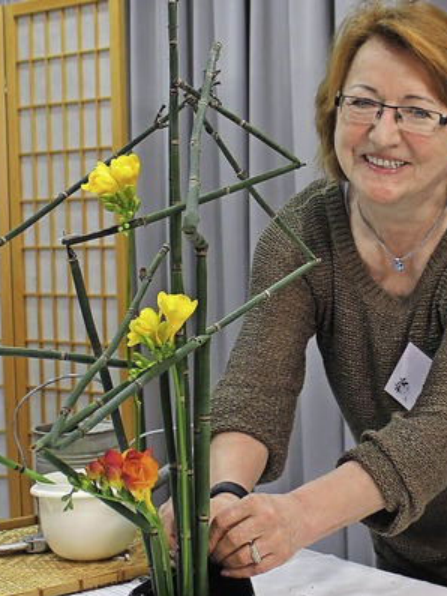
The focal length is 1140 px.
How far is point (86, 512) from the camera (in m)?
1.63
